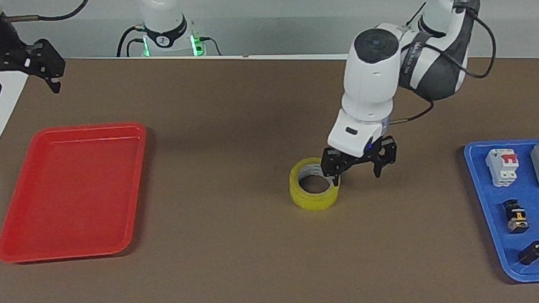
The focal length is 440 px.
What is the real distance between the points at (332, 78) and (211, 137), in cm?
37.1
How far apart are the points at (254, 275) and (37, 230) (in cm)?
47.1
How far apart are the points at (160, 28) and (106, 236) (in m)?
0.618
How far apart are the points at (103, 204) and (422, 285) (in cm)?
69.7
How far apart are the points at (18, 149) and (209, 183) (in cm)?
46.4
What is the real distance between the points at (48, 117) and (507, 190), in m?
1.124
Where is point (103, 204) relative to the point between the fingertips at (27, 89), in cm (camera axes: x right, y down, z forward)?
1.1, 22.2, 24.6
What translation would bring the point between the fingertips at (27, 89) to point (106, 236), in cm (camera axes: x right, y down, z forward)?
3.7, 28.3, 20.2
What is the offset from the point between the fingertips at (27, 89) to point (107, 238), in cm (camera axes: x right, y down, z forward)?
4.1, 28.7, 19.9
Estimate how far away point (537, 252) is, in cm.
86.5
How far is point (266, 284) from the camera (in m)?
0.870
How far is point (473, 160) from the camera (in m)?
1.027
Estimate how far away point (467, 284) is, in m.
0.879
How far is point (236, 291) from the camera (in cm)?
86.1
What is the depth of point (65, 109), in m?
1.123
